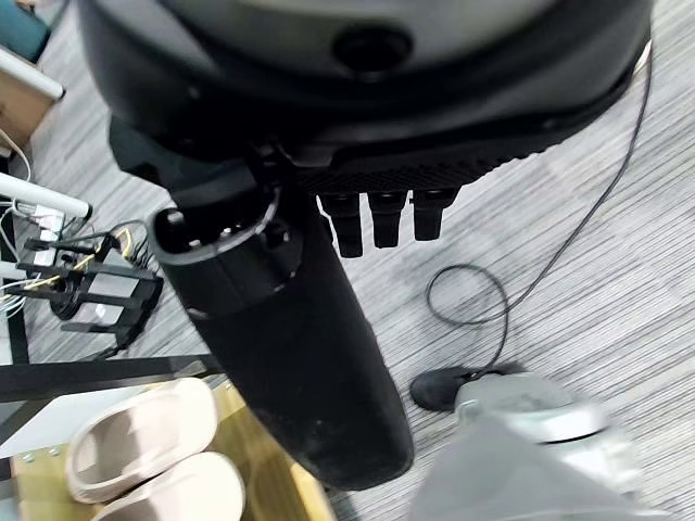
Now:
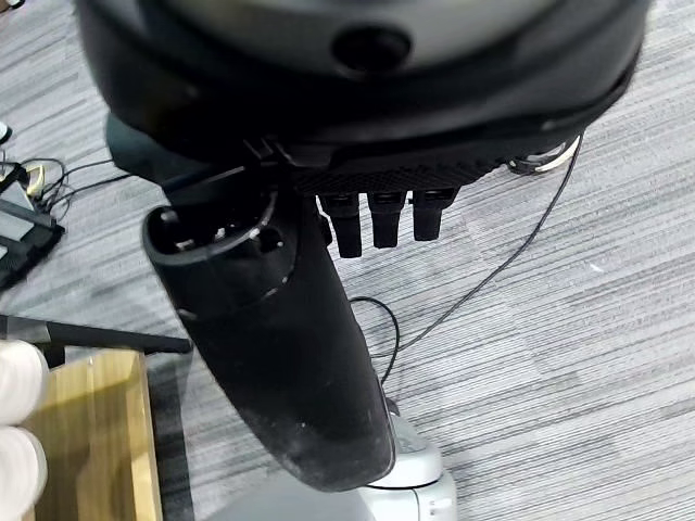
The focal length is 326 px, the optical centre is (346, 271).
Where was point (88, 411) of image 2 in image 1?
[238, 429]
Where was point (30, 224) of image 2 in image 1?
[135, 280]
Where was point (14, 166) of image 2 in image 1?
[105, 236]
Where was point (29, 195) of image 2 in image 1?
[126, 257]
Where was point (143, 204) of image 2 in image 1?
hidden
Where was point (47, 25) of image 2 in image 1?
[91, 106]
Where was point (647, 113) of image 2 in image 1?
out of view
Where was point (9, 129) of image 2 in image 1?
[90, 206]
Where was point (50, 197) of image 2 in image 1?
[143, 254]
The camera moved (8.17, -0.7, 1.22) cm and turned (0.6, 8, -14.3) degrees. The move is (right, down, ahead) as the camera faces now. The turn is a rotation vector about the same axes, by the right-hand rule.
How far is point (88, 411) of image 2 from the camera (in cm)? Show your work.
In image 1: (238, 429)
Lens distortion: small
Corrected for the turn = (238, 429) rotated by (-0.6, -8, 14.3) degrees = (145, 404)
Disparity in x = 145 - 88 = 57 px
Pixels from centre = 145 - 346 = -201 px
Depth = (focal length × move right - pixels from centre × move ahead) / disparity = (326 × 8.17 - (-201) × 1.22) / 57 = (2663.42 - (-245.22)) / 57 = 2908.64 / 57 = 51.0 cm
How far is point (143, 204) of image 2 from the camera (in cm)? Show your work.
In image 1: hidden, so can't triangulate
Depth by eye ≈ 75.4 cm
